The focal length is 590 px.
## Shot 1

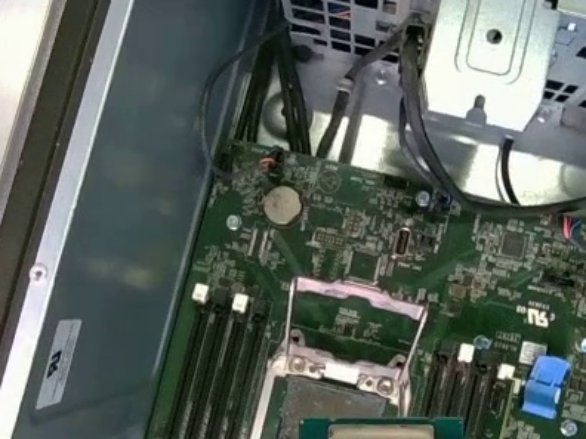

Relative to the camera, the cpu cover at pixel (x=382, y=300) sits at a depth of 301 mm.
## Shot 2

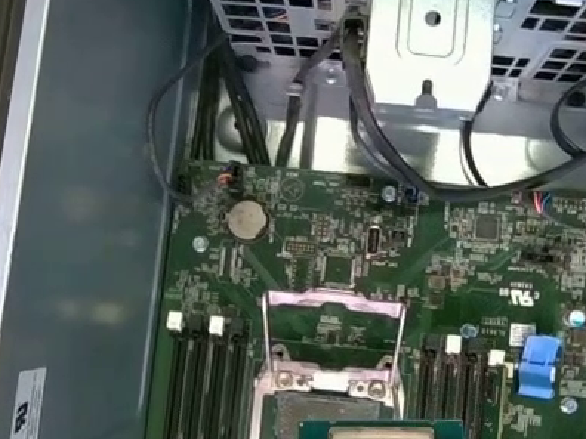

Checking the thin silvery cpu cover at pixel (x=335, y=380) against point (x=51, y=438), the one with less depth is point (x=51, y=438).
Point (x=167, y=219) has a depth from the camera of 310 mm.
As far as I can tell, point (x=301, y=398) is 288 mm from the camera.
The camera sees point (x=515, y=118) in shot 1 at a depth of 229 mm.
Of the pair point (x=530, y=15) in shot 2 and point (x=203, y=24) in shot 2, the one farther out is point (x=203, y=24) in shot 2.
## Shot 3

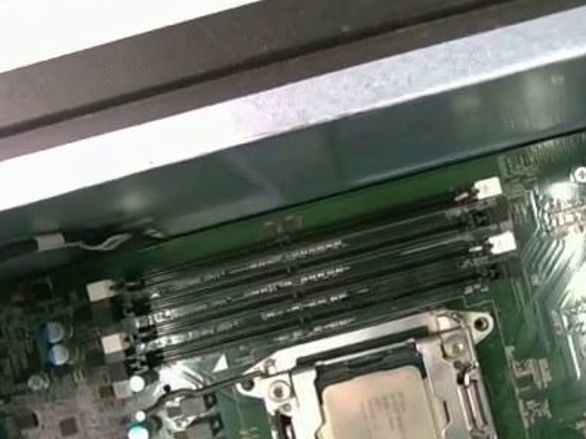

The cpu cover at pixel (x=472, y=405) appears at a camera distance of 212 mm.
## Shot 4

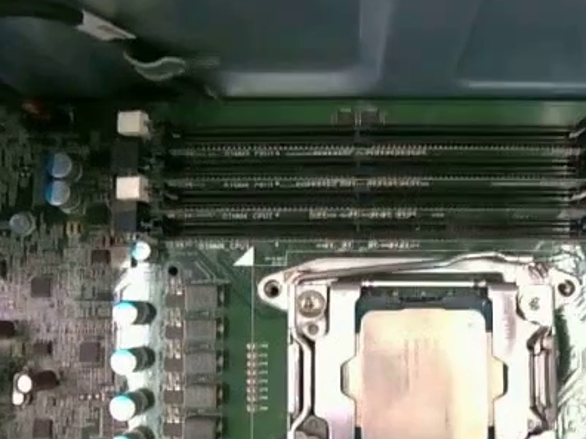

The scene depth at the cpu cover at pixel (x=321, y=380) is 176 mm.
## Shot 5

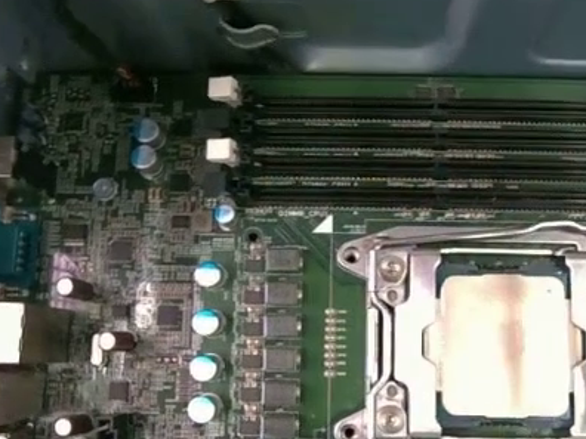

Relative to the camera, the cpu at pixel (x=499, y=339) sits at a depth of 171 mm.
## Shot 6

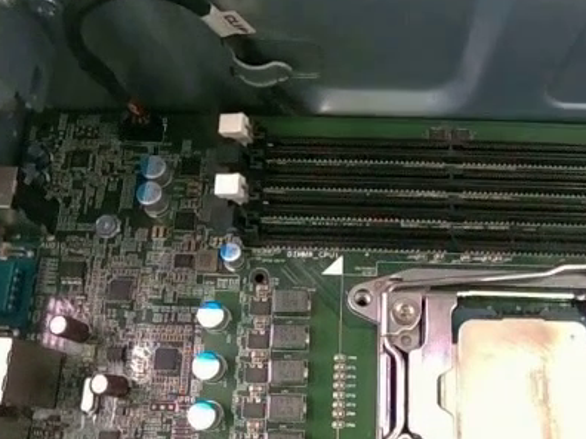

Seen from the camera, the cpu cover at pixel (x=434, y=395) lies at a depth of 160 mm.
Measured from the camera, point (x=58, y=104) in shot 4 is 205 mm away.
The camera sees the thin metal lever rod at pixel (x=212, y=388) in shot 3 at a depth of 229 mm.
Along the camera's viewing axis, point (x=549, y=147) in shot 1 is 320 mm out.
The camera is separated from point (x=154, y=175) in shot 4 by 186 mm.
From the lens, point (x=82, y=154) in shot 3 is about 86 mm away.
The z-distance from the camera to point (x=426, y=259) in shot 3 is 222 mm.
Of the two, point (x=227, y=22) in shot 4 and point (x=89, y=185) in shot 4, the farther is point (x=89, y=185) in shot 4.
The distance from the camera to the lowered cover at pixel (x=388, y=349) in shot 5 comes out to 177 mm.
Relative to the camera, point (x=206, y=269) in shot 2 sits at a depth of 307 mm.
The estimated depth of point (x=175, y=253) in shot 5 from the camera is 194 mm.
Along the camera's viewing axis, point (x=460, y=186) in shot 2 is 305 mm out.
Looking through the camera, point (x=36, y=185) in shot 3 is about 87 mm away.
